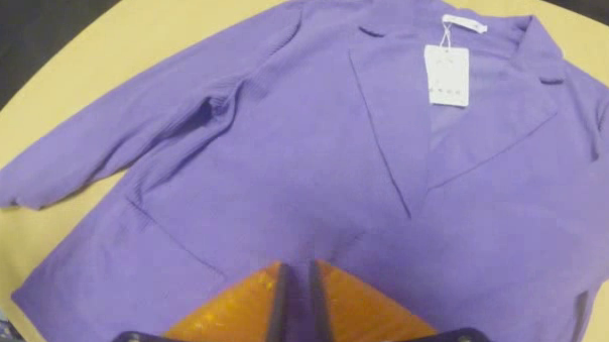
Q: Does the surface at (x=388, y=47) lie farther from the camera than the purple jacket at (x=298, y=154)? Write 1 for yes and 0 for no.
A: 1
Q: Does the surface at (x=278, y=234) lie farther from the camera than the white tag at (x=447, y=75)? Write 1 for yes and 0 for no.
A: 0
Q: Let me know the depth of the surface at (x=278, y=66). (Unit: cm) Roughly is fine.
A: about 29 centimetres
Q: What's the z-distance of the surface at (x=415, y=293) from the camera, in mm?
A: about 179 millimetres
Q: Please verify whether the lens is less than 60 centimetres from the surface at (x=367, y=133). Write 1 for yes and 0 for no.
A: 1
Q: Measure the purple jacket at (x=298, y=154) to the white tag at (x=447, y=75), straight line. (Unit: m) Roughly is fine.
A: about 0.16 metres
